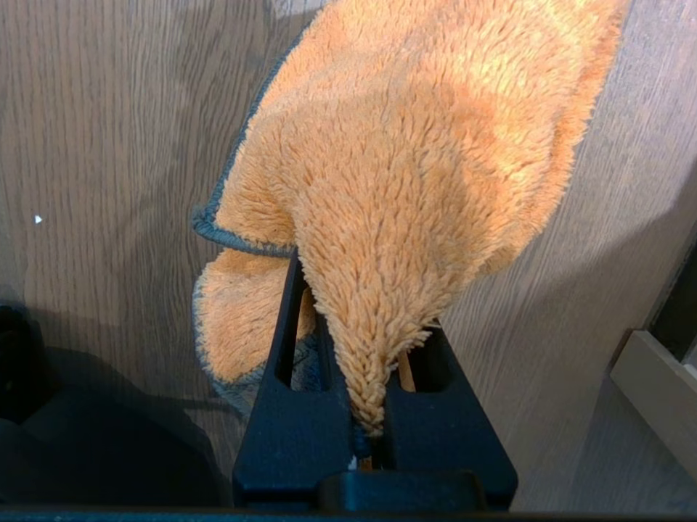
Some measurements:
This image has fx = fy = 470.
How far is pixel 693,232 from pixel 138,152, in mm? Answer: approx. 503 mm
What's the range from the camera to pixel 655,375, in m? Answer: approx. 0.444 m
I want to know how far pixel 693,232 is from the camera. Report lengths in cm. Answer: approx. 44.2 cm
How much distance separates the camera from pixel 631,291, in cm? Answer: approx. 47.0 cm
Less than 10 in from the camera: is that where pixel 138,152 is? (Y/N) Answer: N
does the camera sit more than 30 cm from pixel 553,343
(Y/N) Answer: Y
